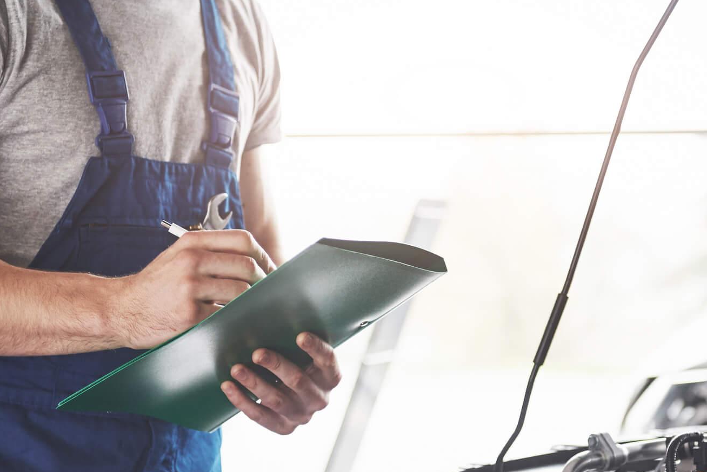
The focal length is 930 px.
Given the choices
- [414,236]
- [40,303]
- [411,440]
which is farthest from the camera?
[411,440]

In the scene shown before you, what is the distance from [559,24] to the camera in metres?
5.27

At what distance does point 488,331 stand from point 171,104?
911 centimetres

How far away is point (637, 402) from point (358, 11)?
129 inches

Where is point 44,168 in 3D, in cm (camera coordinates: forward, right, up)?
(110, -36, 8)

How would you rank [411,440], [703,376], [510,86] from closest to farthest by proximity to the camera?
[703,376] → [510,86] → [411,440]

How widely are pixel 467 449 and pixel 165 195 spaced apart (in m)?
5.66

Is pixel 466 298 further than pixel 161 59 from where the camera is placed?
Yes

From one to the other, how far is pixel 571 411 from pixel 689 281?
1.88m

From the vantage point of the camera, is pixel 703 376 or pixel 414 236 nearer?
pixel 703 376

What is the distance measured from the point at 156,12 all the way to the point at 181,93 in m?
0.11

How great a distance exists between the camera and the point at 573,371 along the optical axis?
9288 millimetres

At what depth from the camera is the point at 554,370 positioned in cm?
941

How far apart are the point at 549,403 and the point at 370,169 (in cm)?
414

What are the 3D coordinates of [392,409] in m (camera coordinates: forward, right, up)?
(9.63, 0.40, -1.81)

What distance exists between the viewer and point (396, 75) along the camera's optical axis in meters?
5.10

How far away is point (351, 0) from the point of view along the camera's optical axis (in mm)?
5018

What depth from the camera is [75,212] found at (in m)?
1.10

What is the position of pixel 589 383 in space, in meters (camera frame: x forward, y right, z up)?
(9.01, 2.32, -1.45)

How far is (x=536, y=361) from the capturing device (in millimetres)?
1040

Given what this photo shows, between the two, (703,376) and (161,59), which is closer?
(161,59)

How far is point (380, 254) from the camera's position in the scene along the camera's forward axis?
800 mm

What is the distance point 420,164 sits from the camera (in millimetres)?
6379
